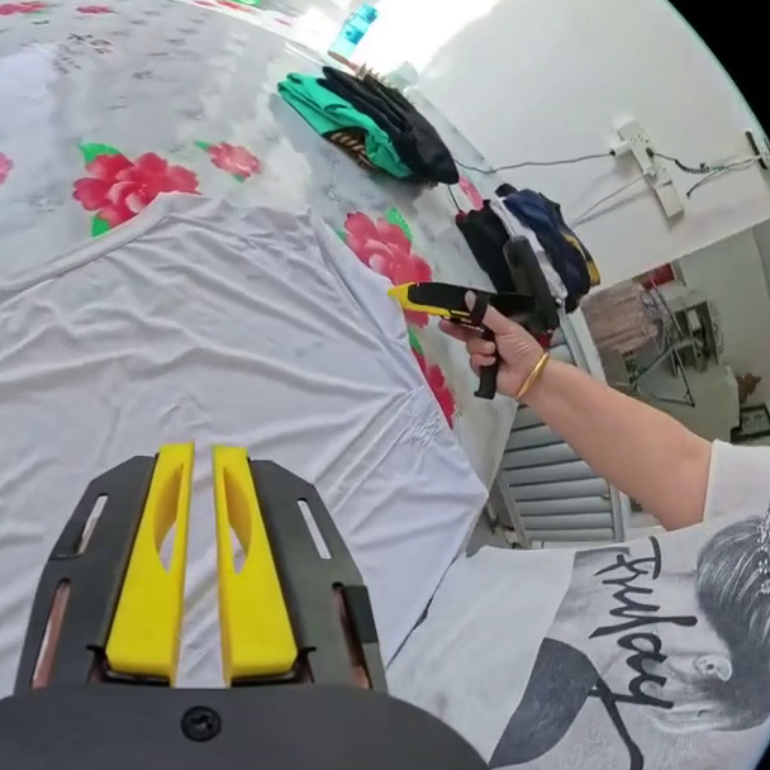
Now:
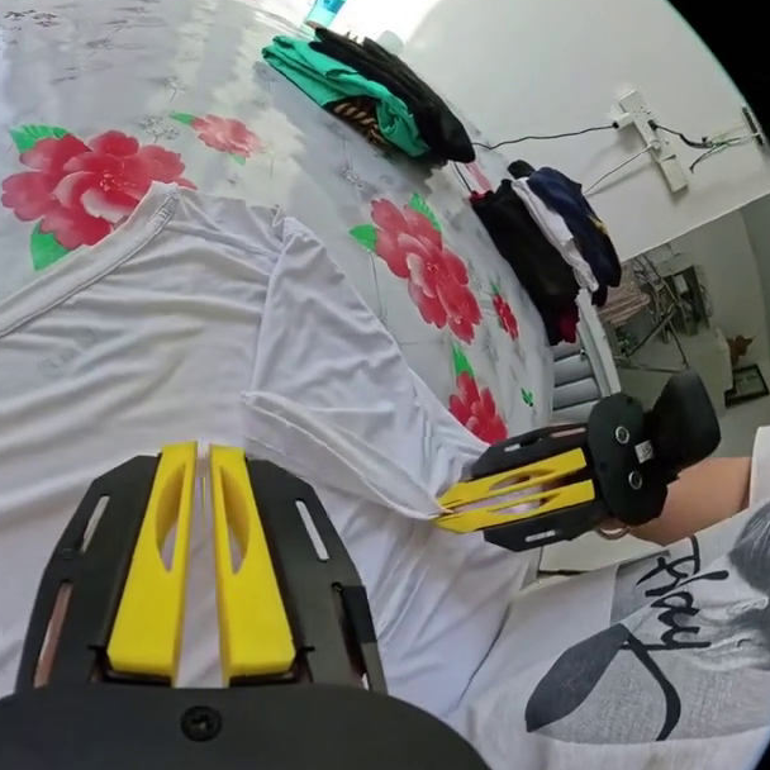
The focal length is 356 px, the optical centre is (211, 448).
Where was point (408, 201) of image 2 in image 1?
[384, 215]
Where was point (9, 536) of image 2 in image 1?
[62, 386]
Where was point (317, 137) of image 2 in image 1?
[311, 161]
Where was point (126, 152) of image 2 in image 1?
[158, 170]
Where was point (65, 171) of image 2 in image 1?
[116, 180]
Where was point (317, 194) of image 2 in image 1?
[299, 206]
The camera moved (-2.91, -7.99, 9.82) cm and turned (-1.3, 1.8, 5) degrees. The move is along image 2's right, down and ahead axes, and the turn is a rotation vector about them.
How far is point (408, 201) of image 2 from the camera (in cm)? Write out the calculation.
Same point in image 1: (384, 215)
Lens distortion: too large to triangulate
Estimated depth ~ 35.2 cm
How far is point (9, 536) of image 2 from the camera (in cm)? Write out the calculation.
Same point in image 1: (62, 386)
Lens distortion: too large to triangulate
Estimated depth ~ 14.3 cm
